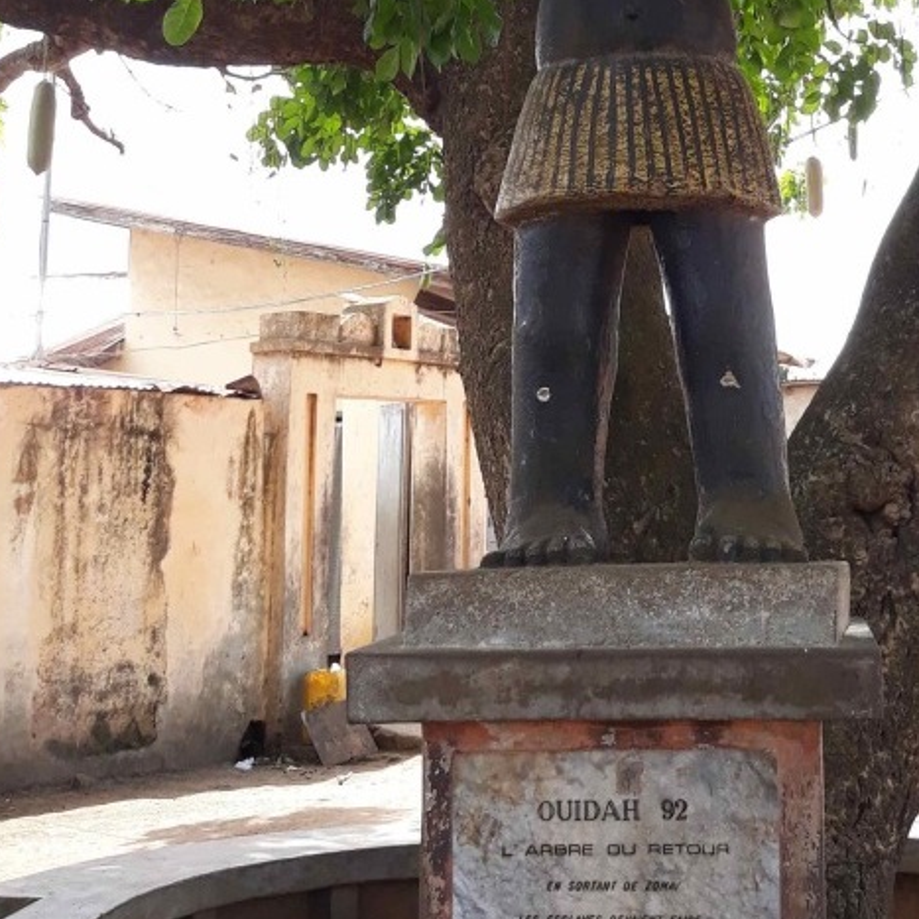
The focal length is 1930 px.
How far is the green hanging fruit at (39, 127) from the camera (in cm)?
687.5
